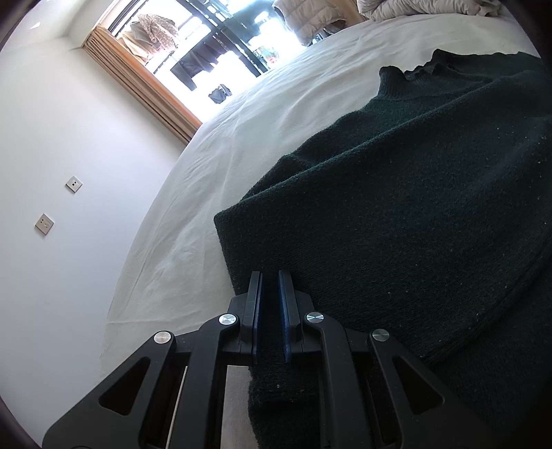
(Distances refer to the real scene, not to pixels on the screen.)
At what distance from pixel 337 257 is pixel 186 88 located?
3253mm

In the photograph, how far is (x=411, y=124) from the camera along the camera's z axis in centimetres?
11.8

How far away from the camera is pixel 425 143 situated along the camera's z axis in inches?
4.29

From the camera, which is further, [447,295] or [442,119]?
[442,119]

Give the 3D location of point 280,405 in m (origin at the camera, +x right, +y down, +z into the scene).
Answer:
(0.004, 0.083, 0.074)

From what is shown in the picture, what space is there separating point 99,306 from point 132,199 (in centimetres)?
68.9

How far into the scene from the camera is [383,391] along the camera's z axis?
0.145 feet

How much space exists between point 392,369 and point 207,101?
329.5 cm

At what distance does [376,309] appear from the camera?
0.089 meters

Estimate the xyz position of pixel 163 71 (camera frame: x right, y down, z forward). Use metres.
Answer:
(-1.487, -2.121, 2.095)

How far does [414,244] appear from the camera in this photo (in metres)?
0.091

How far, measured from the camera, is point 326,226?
0.405 feet

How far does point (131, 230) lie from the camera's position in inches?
40.21

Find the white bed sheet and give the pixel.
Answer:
(242,145)

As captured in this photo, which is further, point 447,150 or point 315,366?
point 447,150

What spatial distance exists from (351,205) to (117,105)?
1.935 m

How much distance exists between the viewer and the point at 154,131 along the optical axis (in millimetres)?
1515

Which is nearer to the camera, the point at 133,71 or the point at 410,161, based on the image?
the point at 410,161
